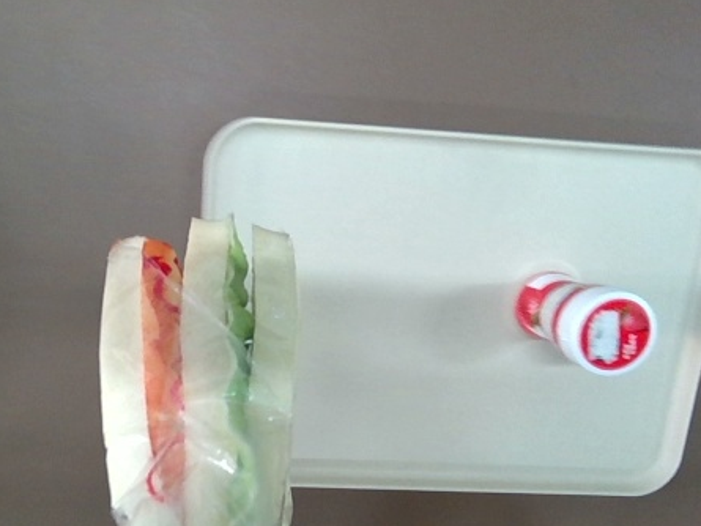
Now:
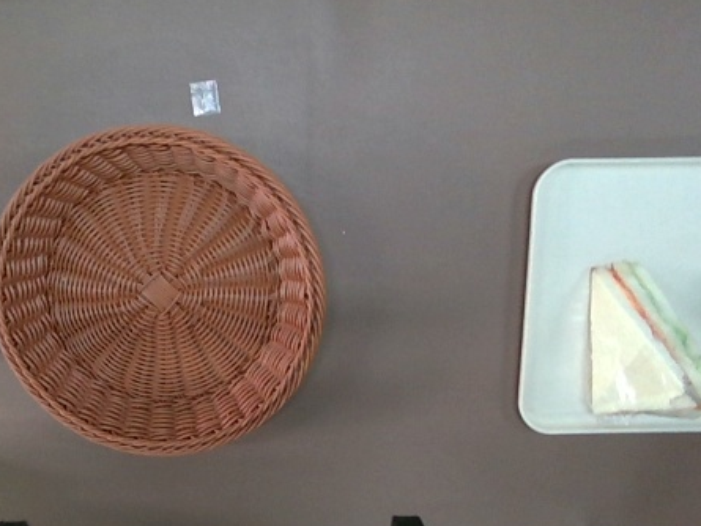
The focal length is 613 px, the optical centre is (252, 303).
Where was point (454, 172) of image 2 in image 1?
[105, 124]
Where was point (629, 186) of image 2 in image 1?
[343, 162]
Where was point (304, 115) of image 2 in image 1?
out of view
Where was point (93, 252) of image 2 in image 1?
out of view
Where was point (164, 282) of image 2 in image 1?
out of view
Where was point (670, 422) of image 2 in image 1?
[398, 477]
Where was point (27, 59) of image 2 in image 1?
out of view
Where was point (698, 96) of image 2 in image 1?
[435, 47]
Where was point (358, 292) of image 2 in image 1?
out of view
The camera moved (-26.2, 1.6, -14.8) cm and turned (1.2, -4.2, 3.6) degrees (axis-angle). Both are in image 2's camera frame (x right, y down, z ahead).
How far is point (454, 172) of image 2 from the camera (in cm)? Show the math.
Match in image 1: (105, 124)
Lens distortion: small
With the camera's turn undone = (105, 124) rotated by (-1.2, 4.2, -3.6) degrees = (142, 148)
Parallax in x = 142 - 454 = -312 px
Pixels from centre = 142 - 252 = -110 px
Depth = (focal length × move right - pixels from centre × move ahead) / parallax = (613 × (-26.2) - (-110) × (-14.8)) / (-312) = (-16060.6 - 1628) / (-312) = -17688.6 / (-312) = 56.7 cm
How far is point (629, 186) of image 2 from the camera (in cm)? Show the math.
Match in image 1: (343, 162)
Lens distortion: small
With the camera's turn undone = (343, 162) rotated by (-1.2, 4.2, -3.6) degrees = (380, 167)
Parallax in x = 380 - 629 = -249 px
Pixels from centre = 380 - 252 = 128 px
Depth = (focal length × move right - pixels from centre × move ahead) / parallax = (613 × (-26.2) - 128 × (-14.8)) / (-249) = (-16060.6 - (-1894.4)) / (-249) = -14166.2 / (-249) = 56.9 cm
